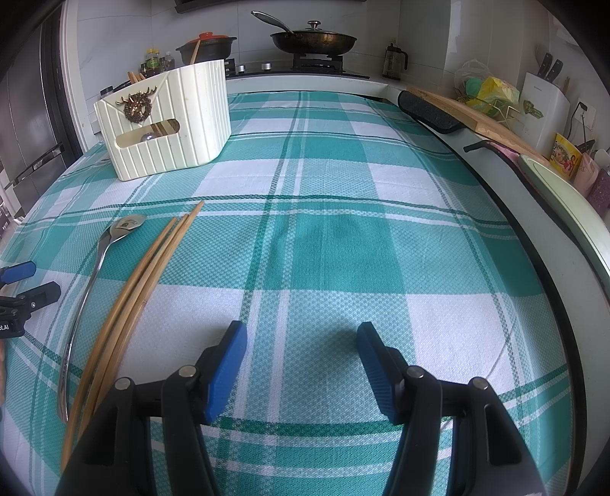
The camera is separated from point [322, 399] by 10.0 cm.
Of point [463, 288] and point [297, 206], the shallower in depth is point [463, 288].
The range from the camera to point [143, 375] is 10.0 cm.
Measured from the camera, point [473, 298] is 13.3 cm away.
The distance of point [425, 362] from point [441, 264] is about 7.9 cm.
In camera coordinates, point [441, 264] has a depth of 15.3 cm.
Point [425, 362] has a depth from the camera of 10.9 cm.
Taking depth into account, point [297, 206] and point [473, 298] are 15.6 cm apart.
